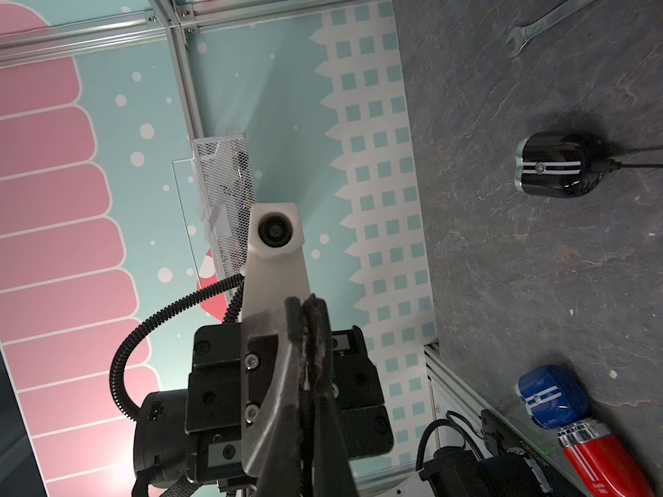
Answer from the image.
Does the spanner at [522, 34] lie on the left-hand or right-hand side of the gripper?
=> From what I can see, right.
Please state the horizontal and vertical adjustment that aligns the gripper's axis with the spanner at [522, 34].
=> Move the gripper 8.8 inches to the right and 5.7 inches up.
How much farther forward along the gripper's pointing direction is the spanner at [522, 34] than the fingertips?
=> Around 12.2 inches to go.
